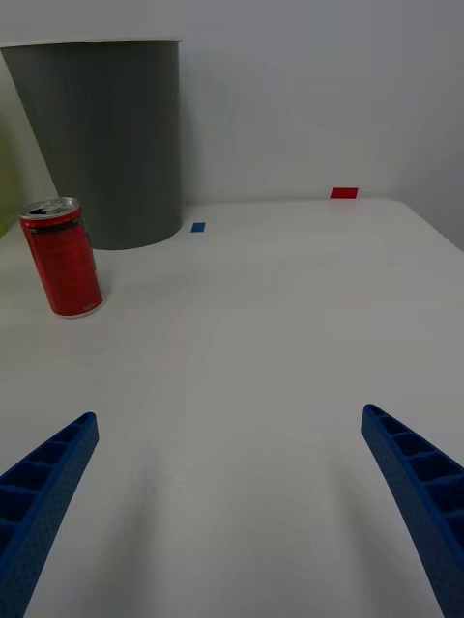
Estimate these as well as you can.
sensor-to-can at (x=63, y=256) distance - 33.2 cm
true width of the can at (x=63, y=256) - 5.1 cm
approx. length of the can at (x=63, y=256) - 11.3 cm
